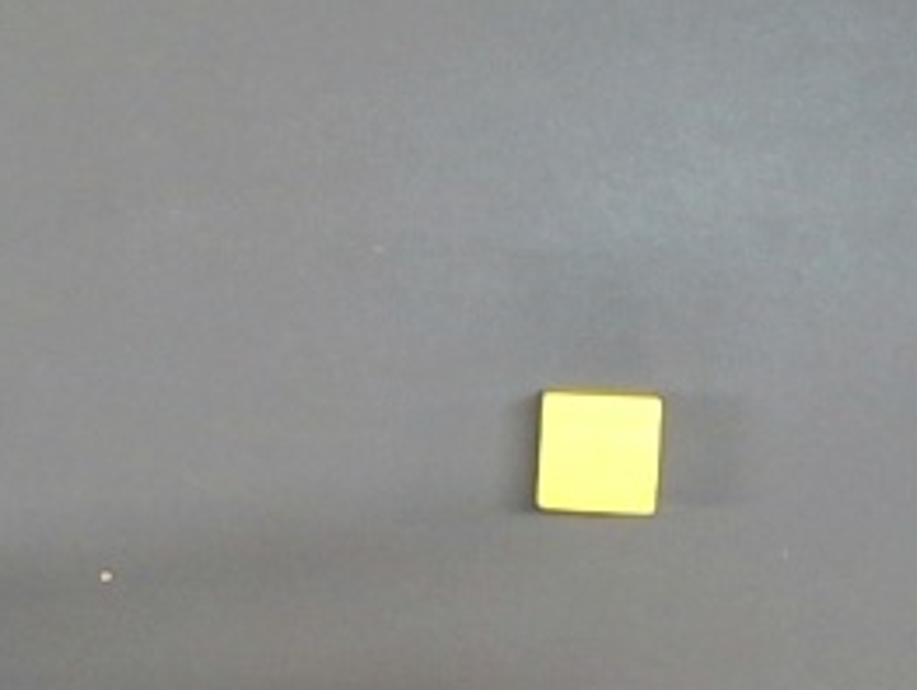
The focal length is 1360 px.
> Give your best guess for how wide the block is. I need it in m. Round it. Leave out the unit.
0.05
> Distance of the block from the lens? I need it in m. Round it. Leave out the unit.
0.57
